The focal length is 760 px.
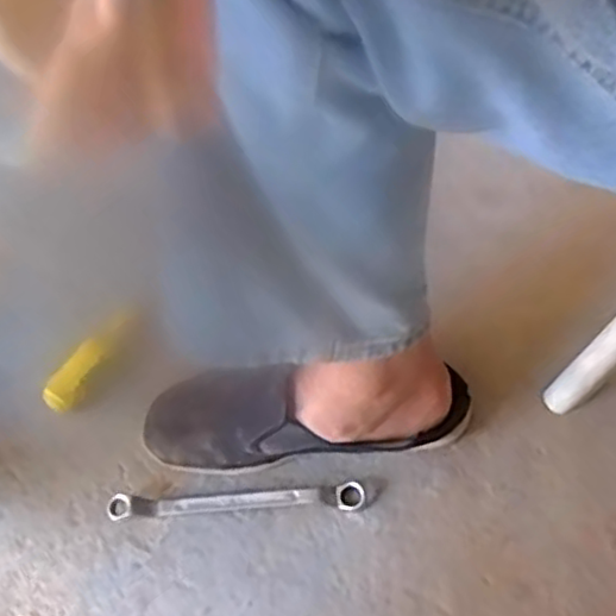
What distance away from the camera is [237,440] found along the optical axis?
0.572 metres

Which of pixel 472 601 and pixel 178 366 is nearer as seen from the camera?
pixel 472 601

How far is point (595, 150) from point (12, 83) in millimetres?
718

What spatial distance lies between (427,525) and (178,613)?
0.644 ft

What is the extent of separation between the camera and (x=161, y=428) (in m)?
0.598

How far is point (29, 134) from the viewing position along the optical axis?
83.0cm

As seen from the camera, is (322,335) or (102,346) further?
(102,346)

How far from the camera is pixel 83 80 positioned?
16.5 cm

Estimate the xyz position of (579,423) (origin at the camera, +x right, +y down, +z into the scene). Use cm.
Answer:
(21.8, 9.4, 62.8)

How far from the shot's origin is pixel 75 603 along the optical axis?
54.8cm

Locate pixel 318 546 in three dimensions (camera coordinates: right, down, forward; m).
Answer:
(0.007, 0.179, 0.574)

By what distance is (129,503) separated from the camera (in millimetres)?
572

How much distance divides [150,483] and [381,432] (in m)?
0.188

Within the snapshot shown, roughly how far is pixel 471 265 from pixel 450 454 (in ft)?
0.611

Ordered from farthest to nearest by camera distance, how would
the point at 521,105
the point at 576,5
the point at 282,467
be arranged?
the point at 282,467, the point at 521,105, the point at 576,5

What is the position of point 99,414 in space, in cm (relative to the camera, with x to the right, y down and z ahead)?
(-17.5, 8.9, 63.2)

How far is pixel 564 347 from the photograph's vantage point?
659 millimetres

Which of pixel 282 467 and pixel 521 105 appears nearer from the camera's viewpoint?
pixel 521 105

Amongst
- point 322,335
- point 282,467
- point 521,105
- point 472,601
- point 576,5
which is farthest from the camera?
point 282,467

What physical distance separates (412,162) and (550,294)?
0.342 metres

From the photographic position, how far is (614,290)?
27.14 inches

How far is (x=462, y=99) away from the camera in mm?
343

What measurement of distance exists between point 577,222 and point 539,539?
0.305 meters
